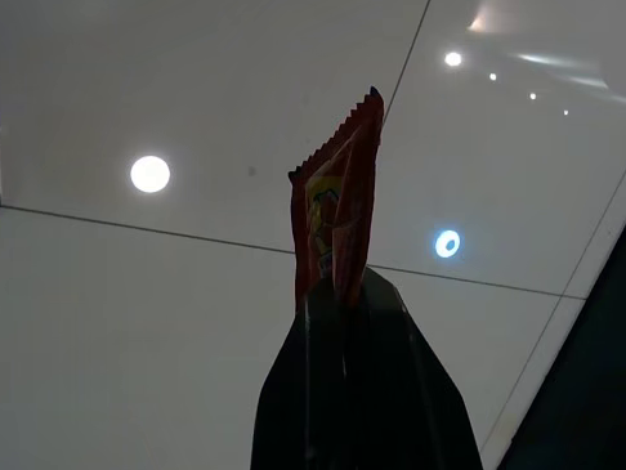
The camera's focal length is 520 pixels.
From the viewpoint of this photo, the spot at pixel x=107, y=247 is 64 cm away.
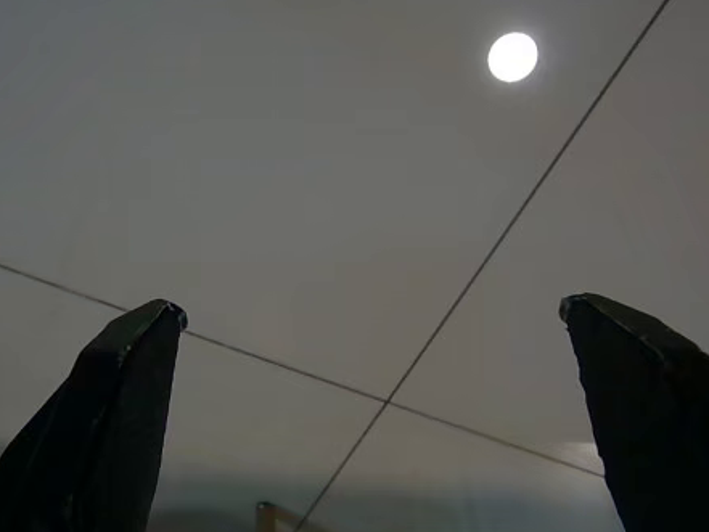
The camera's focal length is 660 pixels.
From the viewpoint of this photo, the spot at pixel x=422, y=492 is 92 cm away.
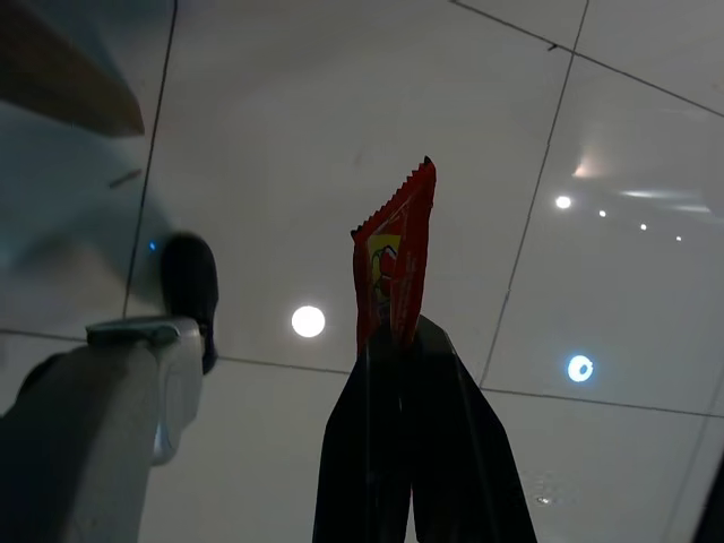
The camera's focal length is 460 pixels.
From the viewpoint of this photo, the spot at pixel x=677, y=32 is 83 cm away.
